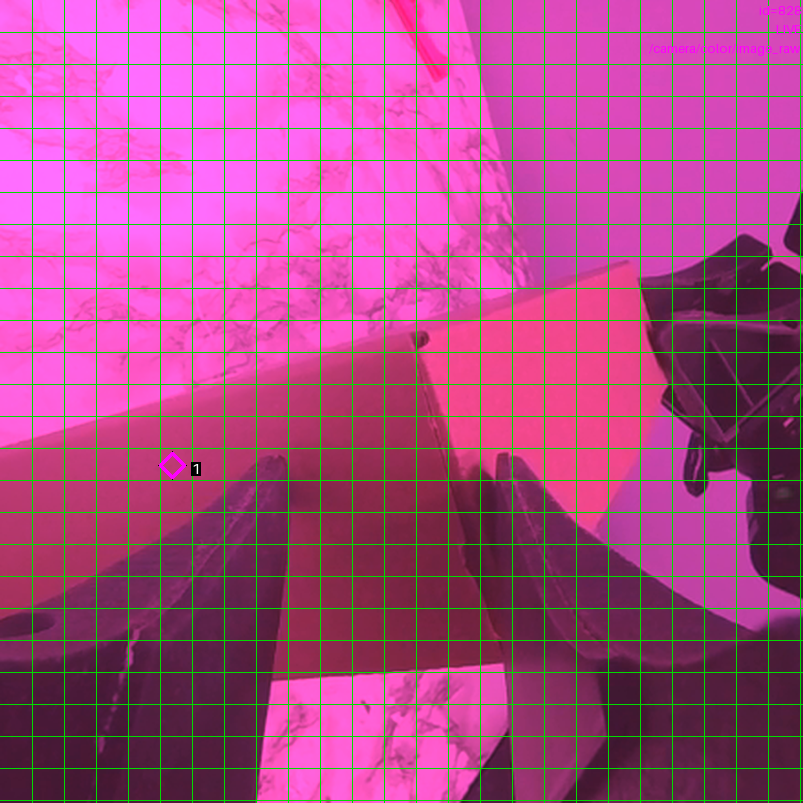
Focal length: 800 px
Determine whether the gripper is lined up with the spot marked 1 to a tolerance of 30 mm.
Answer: No
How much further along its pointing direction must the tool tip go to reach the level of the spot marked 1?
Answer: 8 mm
